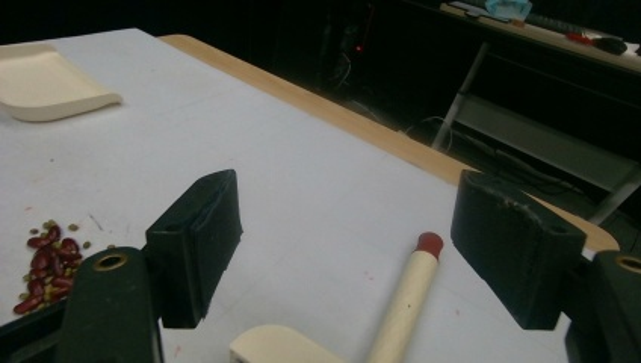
distance camera the dustpan near column 46, row 86
Give it in centimeters. Reply in plain English. Answer: The dustpan near column 46, row 86 is at a depth of 39.1 centimetres.
which is nearer, pixel column 239, row 105 or the handle near column 405, row 298
Reply in plain English. Answer: When pixel column 239, row 105 and the handle near column 405, row 298 are compared by distance to the camera, the closer is the handle near column 405, row 298.
Check if pixel column 179, row 174 is closer to camera than pixel column 528, row 331. True or false? Answer: false
Which one is closer up, pixel column 138, row 254 or pixel column 520, row 123? Reply in plain English. Answer: Between pixel column 138, row 254 and pixel column 520, row 123, the one more in the foreground is pixel column 138, row 254.
camera to pixel column 449, row 147 distance pls
Give it in centimeters. Reply in plain English. Answer: Measured from the camera, pixel column 449, row 147 is 171.8 centimetres away.
What's the depth of pixel column 422, row 82 in this frame, in centimeters? Reply in plain English. Answer: Pixel column 422, row 82 is at a depth of 172.1 centimetres.
